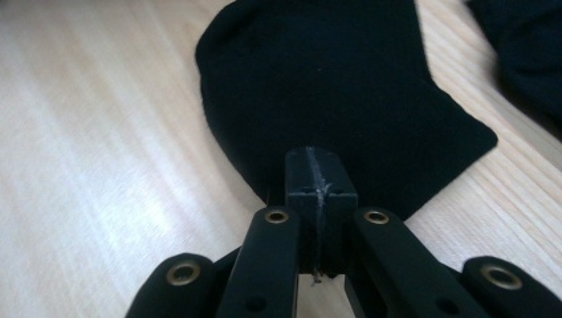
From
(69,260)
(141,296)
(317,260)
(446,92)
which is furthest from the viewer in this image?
(446,92)

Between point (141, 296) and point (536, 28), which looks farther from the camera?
point (536, 28)

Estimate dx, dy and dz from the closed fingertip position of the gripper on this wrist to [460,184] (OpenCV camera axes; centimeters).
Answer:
(6.5, 0.4, 0.5)

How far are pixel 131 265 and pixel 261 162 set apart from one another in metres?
0.061

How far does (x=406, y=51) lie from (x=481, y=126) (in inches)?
1.86

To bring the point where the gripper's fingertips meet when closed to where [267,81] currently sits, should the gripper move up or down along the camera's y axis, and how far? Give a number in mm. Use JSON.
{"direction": "up", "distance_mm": 35}

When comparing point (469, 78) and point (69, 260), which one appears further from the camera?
point (469, 78)

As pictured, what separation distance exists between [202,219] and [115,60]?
0.087 metres

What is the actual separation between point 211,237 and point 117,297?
3.7 cm

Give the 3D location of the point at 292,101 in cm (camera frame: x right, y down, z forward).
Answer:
(0.4, -2.1, 10.4)

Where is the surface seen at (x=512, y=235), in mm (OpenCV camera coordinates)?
(90, 30, 111)

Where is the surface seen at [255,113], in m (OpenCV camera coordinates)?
(-0.009, -0.016, 0.102)

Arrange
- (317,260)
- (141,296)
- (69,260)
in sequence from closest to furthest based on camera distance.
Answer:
(141,296) < (317,260) < (69,260)

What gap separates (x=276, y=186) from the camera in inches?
3.60

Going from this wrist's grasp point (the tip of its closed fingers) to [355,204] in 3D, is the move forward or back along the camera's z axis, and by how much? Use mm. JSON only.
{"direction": "back", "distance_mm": 36}

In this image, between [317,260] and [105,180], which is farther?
[105,180]

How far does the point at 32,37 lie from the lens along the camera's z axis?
0.137 metres

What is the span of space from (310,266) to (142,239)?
0.212 feet

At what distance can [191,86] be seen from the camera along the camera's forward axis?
5.13 inches

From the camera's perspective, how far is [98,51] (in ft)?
0.446

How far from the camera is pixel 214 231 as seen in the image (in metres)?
0.108

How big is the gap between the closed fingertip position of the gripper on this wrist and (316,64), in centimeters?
5.1

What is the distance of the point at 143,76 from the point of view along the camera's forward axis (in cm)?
13.2

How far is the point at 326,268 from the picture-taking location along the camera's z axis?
3.29 inches

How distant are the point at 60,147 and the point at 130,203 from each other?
40 mm

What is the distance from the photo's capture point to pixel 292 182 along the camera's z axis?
0.081m

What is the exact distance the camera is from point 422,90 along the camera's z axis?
107 mm
